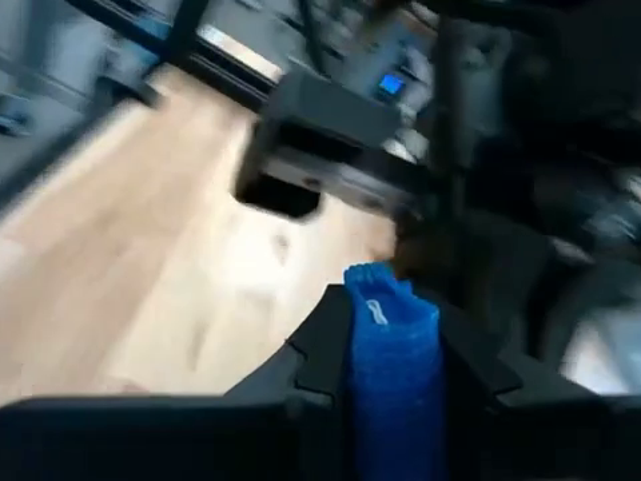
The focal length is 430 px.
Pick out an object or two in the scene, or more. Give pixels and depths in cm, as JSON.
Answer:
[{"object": "bandage", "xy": [391, 353], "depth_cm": 7.2}]

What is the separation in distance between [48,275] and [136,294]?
0.167 ft

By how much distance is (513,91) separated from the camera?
14.2 centimetres

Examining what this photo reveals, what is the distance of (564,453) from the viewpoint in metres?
0.04

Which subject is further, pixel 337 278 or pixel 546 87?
pixel 337 278

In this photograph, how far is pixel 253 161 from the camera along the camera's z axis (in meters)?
0.13

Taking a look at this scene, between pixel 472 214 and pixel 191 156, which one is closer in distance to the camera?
pixel 472 214

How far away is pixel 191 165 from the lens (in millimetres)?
414

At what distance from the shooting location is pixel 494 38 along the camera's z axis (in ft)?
0.50

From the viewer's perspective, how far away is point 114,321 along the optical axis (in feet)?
0.89

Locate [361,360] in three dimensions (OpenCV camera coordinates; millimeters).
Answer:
(7, 21, 74)

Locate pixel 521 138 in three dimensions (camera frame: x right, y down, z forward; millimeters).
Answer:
(65, -33, 136)

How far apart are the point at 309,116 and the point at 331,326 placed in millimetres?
53

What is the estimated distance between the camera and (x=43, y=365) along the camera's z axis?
0.23 meters

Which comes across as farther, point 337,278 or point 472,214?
point 337,278

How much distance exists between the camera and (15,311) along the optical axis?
0.804 ft

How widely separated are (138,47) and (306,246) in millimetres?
310

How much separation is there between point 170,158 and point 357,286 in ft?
1.16
